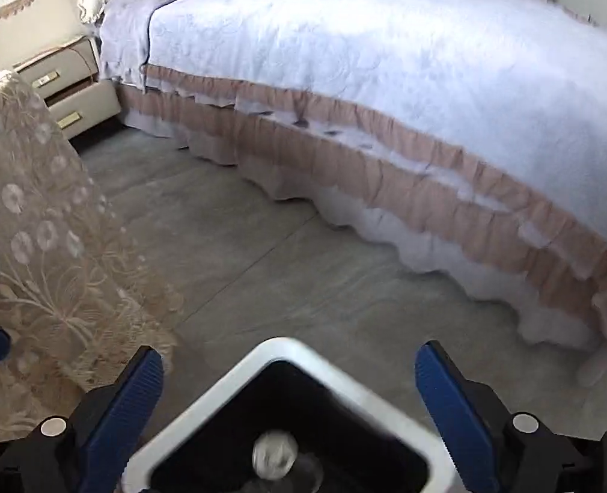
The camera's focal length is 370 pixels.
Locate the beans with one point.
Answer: no beans in this image
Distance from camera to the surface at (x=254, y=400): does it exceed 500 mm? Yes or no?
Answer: no
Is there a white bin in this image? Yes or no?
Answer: yes
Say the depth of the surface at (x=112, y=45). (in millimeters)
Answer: 1005
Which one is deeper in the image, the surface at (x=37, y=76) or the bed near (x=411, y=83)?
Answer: surface at (x=37, y=76)
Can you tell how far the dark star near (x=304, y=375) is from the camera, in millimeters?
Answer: not found
